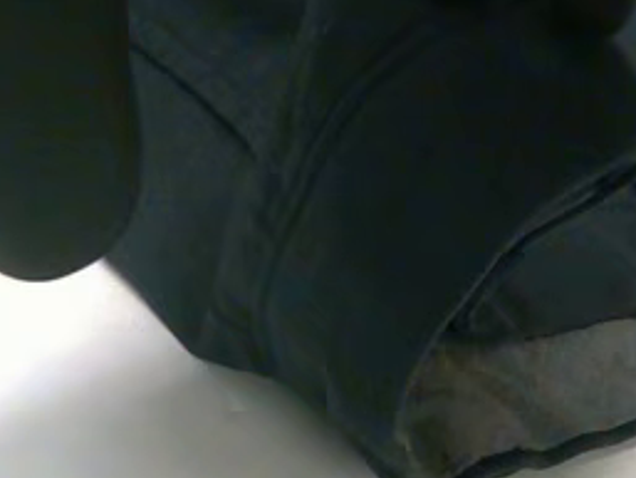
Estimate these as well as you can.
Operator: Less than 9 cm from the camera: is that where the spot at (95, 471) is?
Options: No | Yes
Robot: No
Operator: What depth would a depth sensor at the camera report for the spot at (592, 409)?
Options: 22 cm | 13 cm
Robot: 22 cm
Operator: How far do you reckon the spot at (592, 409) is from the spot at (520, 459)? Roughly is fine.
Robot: 3 cm
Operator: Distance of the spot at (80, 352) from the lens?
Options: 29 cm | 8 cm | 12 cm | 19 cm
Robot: 19 cm
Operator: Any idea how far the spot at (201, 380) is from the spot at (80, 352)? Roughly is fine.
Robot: 2 cm
